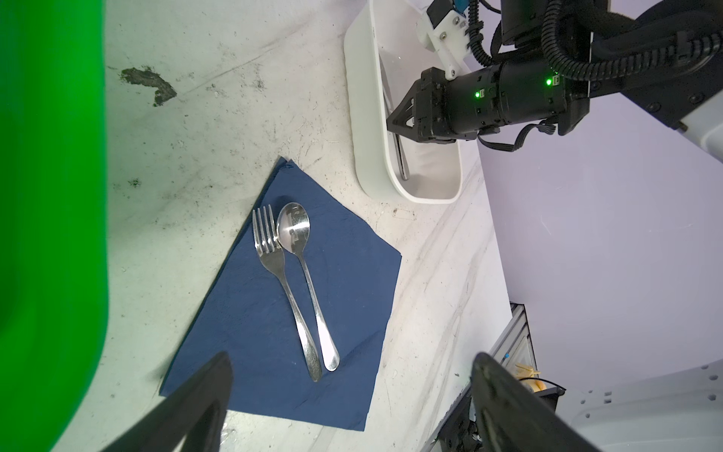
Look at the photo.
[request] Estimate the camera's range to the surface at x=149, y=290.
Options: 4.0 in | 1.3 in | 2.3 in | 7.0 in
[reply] 7.0 in
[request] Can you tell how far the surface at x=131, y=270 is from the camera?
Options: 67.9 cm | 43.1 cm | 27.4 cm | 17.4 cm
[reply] 17.4 cm
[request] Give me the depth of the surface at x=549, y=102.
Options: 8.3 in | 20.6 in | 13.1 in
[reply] 8.3 in
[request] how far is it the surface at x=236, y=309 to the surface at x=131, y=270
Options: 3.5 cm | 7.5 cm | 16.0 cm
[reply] 7.5 cm
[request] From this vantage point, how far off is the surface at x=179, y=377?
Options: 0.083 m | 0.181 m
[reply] 0.181 m
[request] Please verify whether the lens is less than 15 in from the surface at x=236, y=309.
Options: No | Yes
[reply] Yes
